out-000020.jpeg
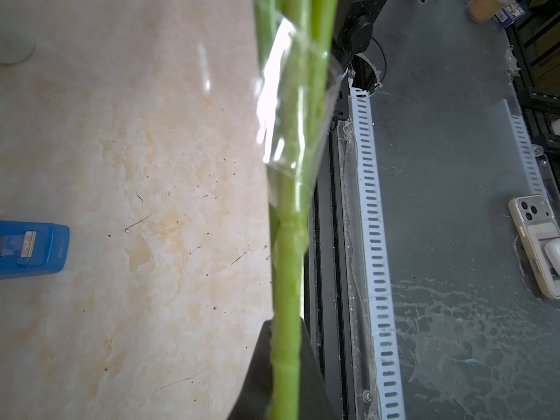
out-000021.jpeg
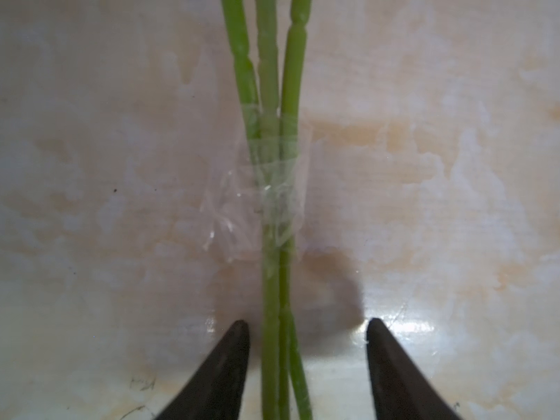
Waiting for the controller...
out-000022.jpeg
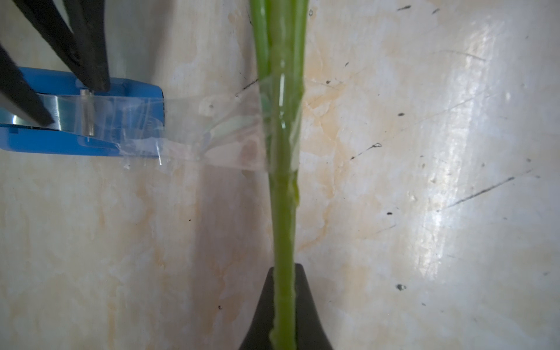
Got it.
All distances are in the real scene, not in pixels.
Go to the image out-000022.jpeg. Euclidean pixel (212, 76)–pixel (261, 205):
90mm
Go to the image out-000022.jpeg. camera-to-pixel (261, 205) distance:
132mm
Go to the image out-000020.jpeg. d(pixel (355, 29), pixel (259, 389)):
371mm
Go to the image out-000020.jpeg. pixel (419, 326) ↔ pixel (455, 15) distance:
671mm
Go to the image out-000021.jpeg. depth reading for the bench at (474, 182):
92mm
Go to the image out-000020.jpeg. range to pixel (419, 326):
349mm
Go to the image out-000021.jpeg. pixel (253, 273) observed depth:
96mm
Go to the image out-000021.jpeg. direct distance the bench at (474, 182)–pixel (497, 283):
46mm
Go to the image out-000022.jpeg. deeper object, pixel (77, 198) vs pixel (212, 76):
pixel (77, 198)
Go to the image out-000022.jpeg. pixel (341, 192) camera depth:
116mm
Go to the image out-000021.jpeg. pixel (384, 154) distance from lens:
91mm
